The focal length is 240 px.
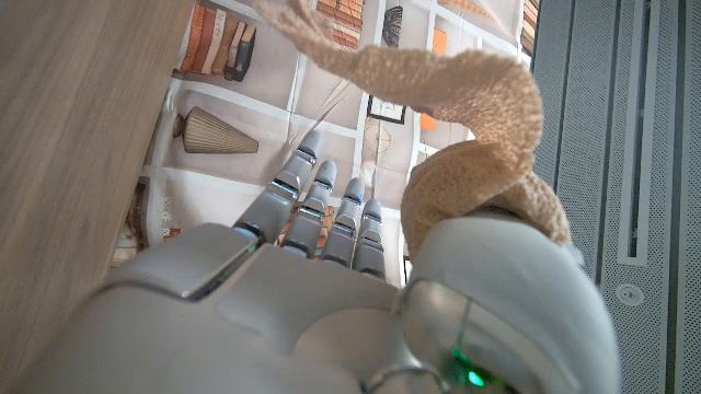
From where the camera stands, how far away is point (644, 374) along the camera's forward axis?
33.36 inches

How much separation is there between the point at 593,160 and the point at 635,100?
258 mm

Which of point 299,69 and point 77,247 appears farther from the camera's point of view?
point 299,69

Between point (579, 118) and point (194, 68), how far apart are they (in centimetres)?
161.5

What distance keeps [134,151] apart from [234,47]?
24.7 cm

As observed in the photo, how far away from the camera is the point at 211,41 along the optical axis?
453 millimetres

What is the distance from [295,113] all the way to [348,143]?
4.93 inches

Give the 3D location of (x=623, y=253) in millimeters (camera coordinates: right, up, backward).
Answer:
(1061, -175, -963)

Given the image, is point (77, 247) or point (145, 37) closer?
point (77, 247)

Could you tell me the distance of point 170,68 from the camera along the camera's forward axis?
412 mm

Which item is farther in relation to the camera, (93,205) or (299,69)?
(299,69)

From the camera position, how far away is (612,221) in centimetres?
101.6

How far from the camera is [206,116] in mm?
433

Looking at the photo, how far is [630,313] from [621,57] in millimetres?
1038

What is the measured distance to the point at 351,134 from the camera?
538 mm

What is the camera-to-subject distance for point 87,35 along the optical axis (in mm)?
245

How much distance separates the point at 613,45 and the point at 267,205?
177.2 centimetres

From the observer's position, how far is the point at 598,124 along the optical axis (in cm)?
114.0

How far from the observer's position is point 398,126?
0.58 meters

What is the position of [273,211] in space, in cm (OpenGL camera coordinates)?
(-3.8, -0.3, -11.2)

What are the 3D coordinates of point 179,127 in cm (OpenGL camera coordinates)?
(-30.0, 12.3, -41.4)

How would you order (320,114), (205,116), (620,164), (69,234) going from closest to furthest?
(69,234), (205,116), (320,114), (620,164)

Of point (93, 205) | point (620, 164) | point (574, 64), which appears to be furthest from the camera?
point (574, 64)
